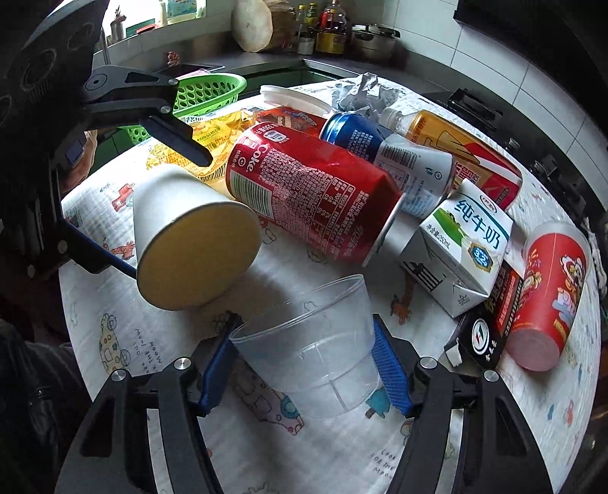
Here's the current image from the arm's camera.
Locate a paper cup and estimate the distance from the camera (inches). (197,243), 4.1 inches
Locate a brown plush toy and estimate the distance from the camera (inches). not found
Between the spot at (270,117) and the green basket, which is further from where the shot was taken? green basket
